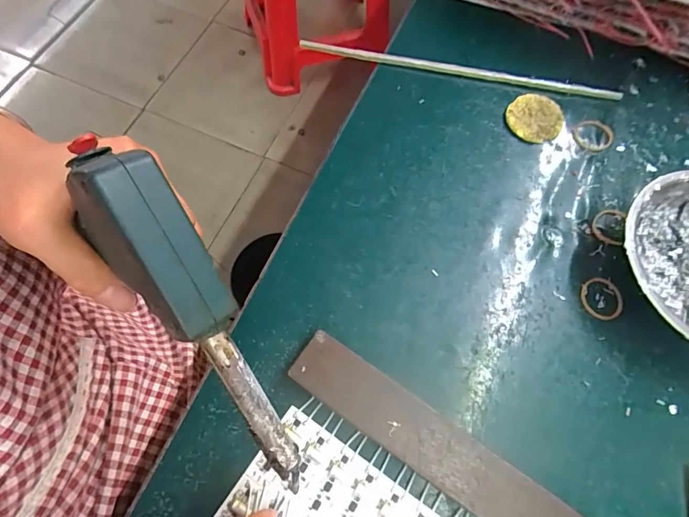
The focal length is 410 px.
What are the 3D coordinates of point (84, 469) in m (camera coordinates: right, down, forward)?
(-0.180, 0.146, 0.282)

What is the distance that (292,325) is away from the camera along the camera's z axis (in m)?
0.275

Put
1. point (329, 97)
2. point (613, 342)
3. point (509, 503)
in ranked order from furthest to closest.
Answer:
point (329, 97)
point (613, 342)
point (509, 503)

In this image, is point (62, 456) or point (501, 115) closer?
point (62, 456)

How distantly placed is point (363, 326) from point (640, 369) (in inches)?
7.31

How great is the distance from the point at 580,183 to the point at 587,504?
0.221 m

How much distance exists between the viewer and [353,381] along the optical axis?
24.8 centimetres

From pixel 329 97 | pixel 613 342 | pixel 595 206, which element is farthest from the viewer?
pixel 329 97

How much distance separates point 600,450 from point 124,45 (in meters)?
1.734

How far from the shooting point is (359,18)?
1426mm

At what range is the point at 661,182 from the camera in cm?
27.8

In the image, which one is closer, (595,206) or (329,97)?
(595,206)

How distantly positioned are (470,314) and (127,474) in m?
0.288

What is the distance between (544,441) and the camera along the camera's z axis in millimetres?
254

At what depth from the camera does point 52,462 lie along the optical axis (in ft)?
0.887

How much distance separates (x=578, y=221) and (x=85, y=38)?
6.018 ft

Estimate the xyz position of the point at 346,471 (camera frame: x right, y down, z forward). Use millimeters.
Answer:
(1, 127, 243)

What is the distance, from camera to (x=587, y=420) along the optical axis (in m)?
0.260

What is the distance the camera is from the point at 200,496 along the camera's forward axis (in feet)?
0.774

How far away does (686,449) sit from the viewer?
253mm

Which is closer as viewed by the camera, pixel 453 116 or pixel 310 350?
pixel 310 350

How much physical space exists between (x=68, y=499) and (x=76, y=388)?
7.3 cm

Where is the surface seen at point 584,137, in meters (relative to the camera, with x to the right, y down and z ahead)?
(0.194, -0.097, 0.329)
